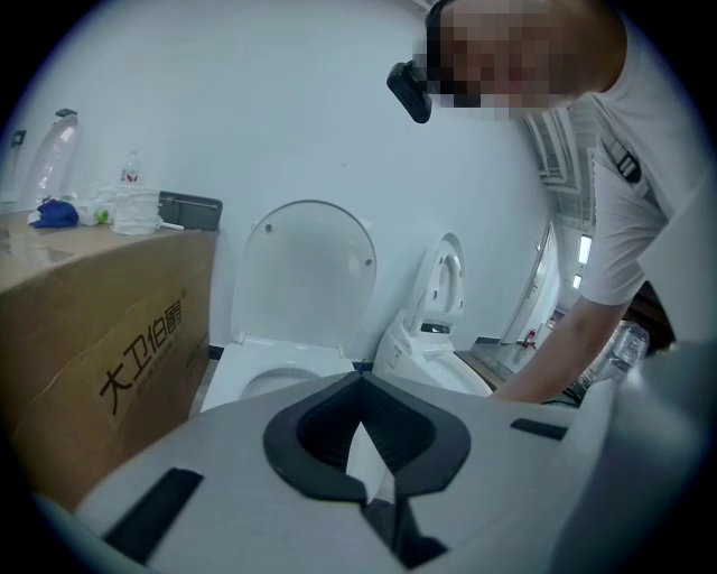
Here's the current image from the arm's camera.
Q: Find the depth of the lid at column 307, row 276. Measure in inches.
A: 16.7 in.
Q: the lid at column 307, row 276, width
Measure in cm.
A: 35.7 cm.
